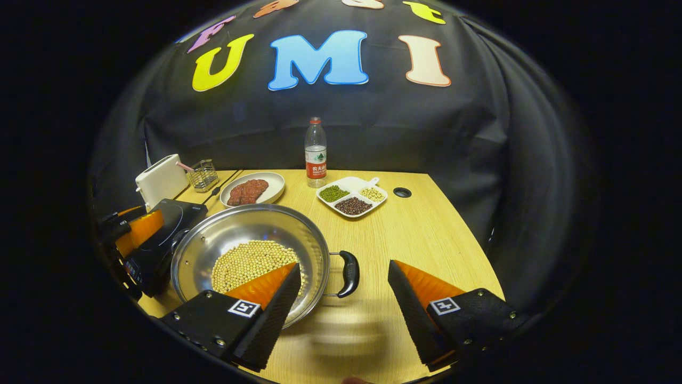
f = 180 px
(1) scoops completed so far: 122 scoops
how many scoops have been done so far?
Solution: 122 scoops have been done so far.
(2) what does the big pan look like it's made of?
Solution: it looks like it's made of shiny metal, probably stainless steel.
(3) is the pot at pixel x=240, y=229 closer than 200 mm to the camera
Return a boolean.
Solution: false
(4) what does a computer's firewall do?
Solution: blocks unwanted network traffic
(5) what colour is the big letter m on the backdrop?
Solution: the letter m is light blue.
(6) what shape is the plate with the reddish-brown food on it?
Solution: round
